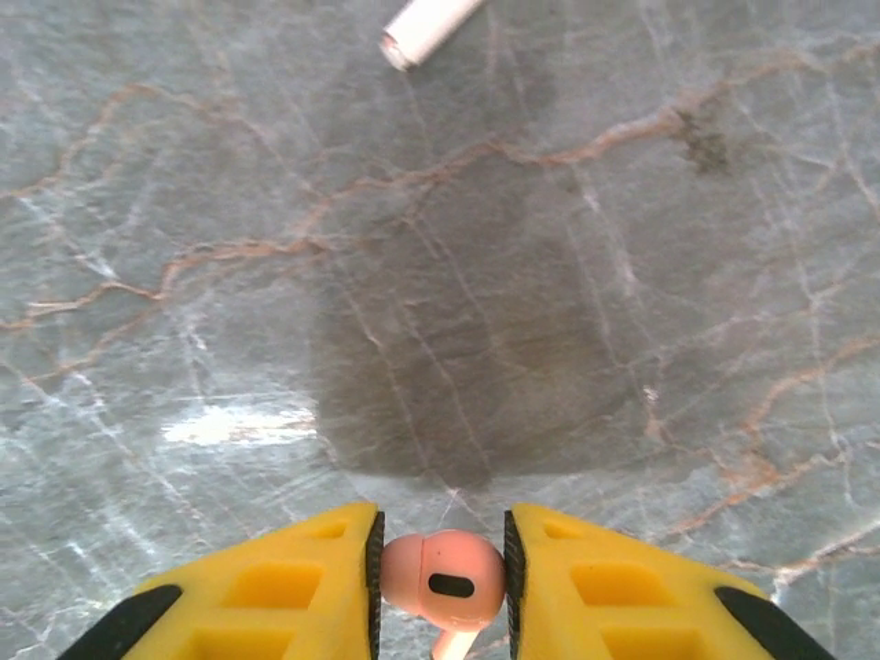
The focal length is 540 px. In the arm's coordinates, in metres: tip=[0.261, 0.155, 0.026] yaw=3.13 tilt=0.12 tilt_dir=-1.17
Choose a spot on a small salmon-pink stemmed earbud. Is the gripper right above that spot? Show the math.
Small salmon-pink stemmed earbud: pixel (444, 576)
Spot straight below the gripper: (447, 527)
Gap right in the image ≈ 0.000 m
Gap up in the image ≈ -0.003 m
Image right, in the arm's axes = (cos(yaw), sin(yaw)) = (cos(3.13), sin(3.13)) = (-1.000, 0.012)
Image up, in the arm's axes = (-sin(yaw), cos(yaw)) = (-0.012, -1.000)
Move = gap right × image right + gap up × image up = 0.000 × (-1.000, 0.012) + (-0.003) × (-0.012, -1.000) = (0.000, 0.003) m
Target = tip + move = (0.261, 0.155) + (0.000, 0.003) = (0.261, 0.158) m
Distance to move = √(0.000² + 0.003²) = 0.003 m
Lined up (within 0.02 m)? 0.003 < 0.02, so yes
